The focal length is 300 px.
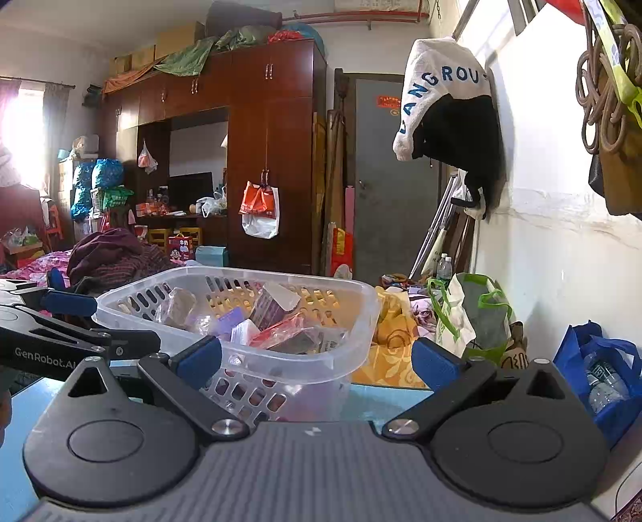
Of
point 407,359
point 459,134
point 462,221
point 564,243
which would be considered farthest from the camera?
point 462,221

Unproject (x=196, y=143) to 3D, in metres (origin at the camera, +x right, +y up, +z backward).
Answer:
(-1.326, 1.366, -2.905)

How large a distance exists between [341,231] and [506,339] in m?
2.009

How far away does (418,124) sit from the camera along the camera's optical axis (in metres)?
0.996

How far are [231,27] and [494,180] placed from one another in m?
2.741

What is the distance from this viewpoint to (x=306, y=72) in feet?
6.888

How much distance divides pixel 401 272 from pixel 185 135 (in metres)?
2.735

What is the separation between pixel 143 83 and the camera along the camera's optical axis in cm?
238.9

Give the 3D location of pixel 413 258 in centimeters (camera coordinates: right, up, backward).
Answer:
(85.7, 8.6, -258.9)

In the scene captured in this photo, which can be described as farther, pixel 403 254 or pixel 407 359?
pixel 403 254

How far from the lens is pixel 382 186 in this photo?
251.8cm

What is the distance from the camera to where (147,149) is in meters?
2.697

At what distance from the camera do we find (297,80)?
2.130 m

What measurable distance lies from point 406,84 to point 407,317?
93.4 cm

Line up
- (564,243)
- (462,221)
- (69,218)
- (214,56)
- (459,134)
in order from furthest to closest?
(69,218), (214,56), (462,221), (459,134), (564,243)

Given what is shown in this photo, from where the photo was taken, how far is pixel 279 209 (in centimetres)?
242.3

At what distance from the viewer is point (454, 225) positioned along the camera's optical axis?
1604 millimetres

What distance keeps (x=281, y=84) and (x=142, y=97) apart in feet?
5.371

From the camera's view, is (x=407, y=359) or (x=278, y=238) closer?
(x=407, y=359)

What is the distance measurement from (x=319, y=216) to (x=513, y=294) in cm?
185.8

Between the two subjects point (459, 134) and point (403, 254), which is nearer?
point (459, 134)

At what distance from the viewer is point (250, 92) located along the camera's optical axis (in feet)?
7.303

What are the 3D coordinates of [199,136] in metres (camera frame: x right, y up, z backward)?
(-1.290, 1.444, -2.875)
